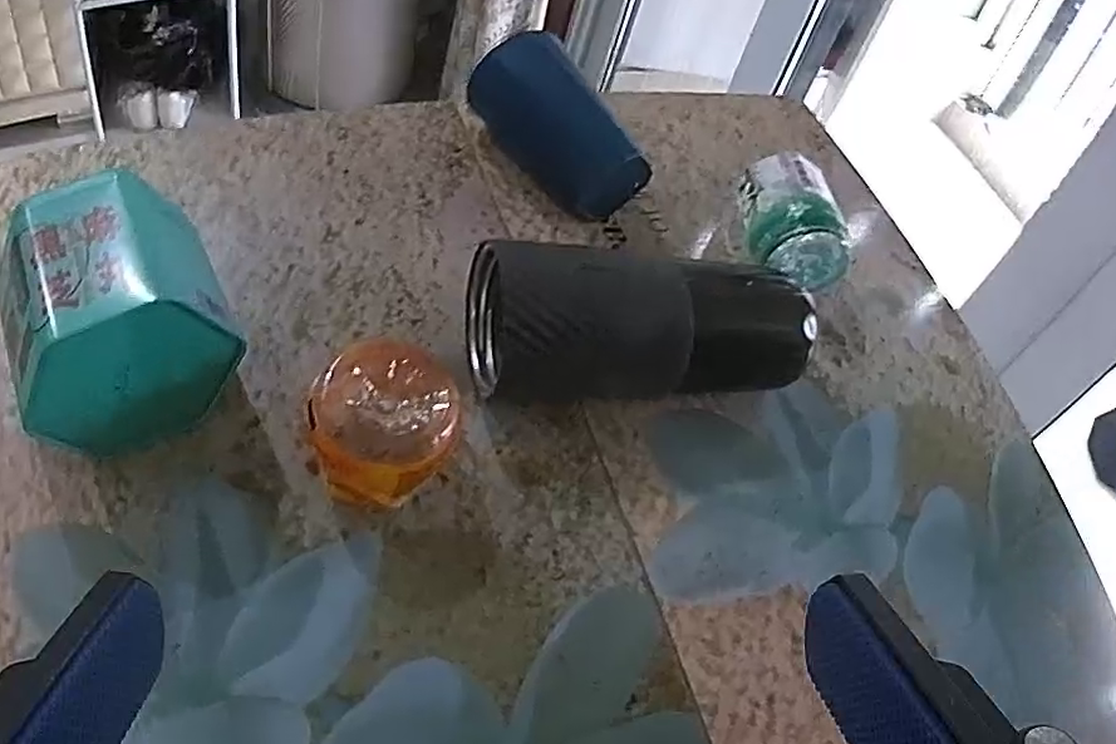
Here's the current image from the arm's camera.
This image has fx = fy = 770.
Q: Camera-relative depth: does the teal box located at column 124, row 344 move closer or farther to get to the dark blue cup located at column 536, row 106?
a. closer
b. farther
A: b
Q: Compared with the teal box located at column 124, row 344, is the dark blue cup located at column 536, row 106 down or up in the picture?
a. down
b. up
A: b
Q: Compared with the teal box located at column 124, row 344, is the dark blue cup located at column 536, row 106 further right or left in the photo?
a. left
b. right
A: b
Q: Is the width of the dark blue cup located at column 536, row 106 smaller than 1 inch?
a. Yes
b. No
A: b
